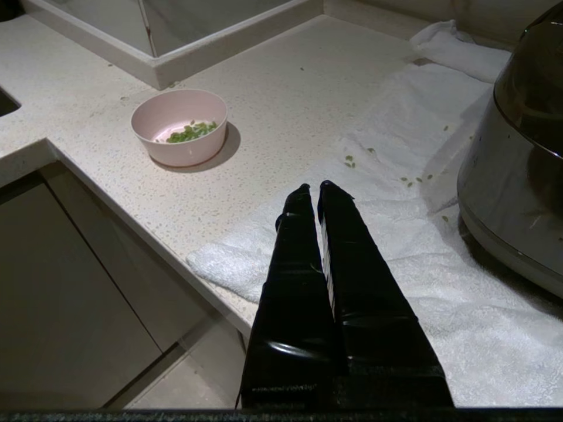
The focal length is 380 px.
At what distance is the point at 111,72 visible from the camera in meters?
0.641

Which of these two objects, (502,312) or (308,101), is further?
(308,101)

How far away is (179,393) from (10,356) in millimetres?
518

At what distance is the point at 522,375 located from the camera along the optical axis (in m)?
0.282

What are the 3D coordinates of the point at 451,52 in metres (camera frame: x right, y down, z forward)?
(0.267, -0.250, 0.586)

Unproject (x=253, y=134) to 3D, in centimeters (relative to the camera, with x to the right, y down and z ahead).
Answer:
(-4.0, -10.4, 51.5)

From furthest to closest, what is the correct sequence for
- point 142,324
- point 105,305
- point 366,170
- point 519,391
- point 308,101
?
1. point 142,324
2. point 105,305
3. point 308,101
4. point 366,170
5. point 519,391

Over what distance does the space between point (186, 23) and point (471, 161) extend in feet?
1.599

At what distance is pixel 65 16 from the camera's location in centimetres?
71.0

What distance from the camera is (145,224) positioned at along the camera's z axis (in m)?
0.413

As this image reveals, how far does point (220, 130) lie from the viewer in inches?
17.98

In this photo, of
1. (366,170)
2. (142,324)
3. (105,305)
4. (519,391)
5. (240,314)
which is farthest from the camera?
(142,324)

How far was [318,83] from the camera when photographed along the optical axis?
1.973ft

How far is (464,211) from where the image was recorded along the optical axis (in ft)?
1.083

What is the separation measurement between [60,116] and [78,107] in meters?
0.030

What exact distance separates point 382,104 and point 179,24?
1.093 feet

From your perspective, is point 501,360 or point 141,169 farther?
point 141,169

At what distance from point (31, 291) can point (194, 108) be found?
0.438 meters

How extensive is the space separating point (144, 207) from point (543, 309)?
0.408 metres

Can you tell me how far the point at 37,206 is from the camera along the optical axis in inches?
22.92

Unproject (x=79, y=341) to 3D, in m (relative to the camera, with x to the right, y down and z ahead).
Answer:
(-0.429, 0.277, 0.800)

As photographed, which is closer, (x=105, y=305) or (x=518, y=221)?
(x=518, y=221)

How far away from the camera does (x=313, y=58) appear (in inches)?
25.88
